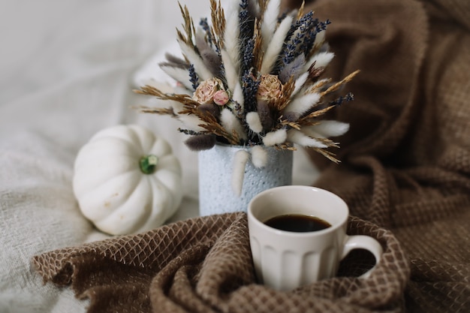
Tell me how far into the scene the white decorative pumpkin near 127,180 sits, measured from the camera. Around 771 mm.
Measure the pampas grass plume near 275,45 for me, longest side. It's 58 mm long.
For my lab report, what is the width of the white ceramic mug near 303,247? About 85 mm across.
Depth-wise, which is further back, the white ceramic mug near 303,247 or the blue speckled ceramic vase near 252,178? The blue speckled ceramic vase lies farther out.
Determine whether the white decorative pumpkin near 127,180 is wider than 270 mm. No.
